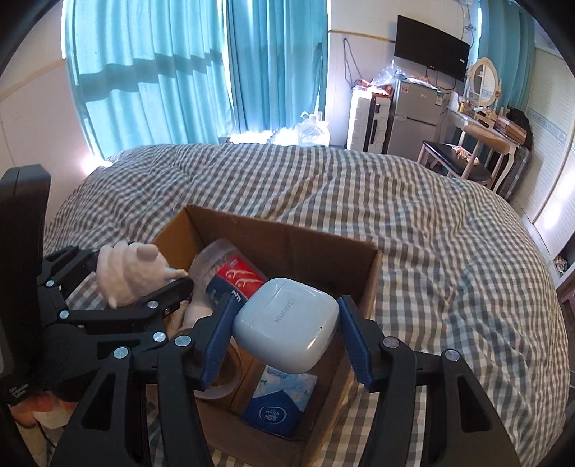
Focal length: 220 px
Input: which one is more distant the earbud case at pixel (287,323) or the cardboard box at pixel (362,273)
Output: cardboard box
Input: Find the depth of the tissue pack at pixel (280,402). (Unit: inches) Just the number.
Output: 6.7
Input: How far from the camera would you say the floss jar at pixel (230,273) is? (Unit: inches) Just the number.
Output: 8.4
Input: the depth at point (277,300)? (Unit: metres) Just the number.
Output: 0.107
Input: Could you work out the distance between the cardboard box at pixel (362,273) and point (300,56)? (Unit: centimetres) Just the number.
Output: 215.9
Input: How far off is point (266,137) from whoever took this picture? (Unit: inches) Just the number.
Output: 79.0
